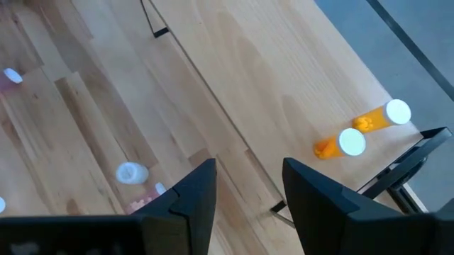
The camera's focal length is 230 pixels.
Q: Suppose someone pokes the white cap at (350, 138) so it slides left in the picture; does it go toward the centre or away from the centre of the frame?
A: toward the centre
Q: Would turning the camera left reduce the error in centring the white cap at (350, 138)?
A: no
Q: If the hand sits mid-frame, which side of it, right or left, has less room to spare because of the white bottle at (133, 173)?
A: left
